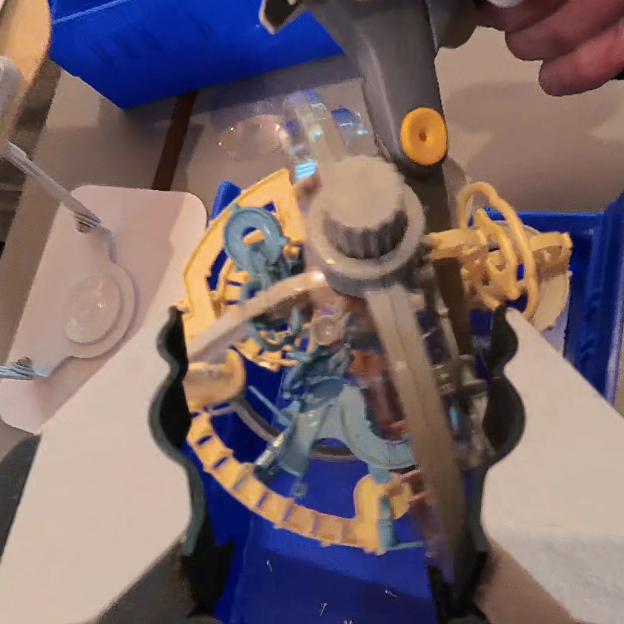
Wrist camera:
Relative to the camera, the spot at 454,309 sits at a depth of 15.5 cm.
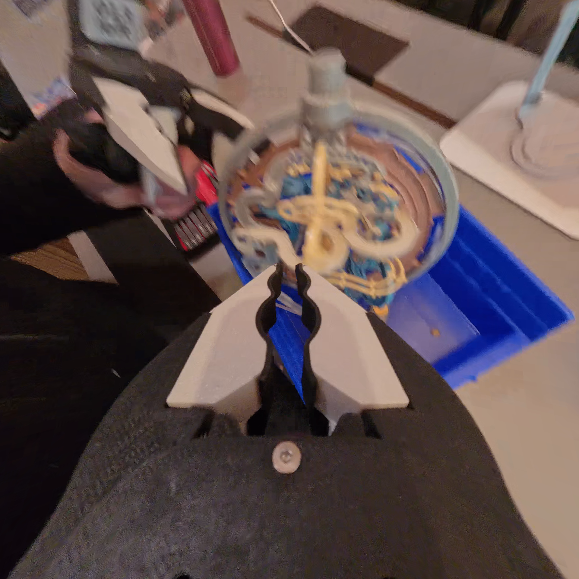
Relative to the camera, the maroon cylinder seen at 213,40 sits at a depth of 45.0 cm.
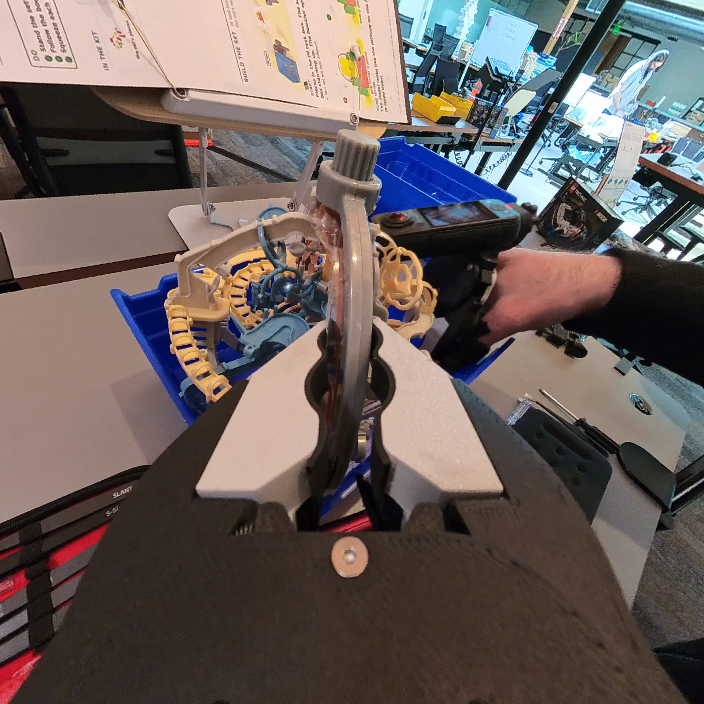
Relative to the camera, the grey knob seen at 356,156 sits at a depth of 12.7 cm.
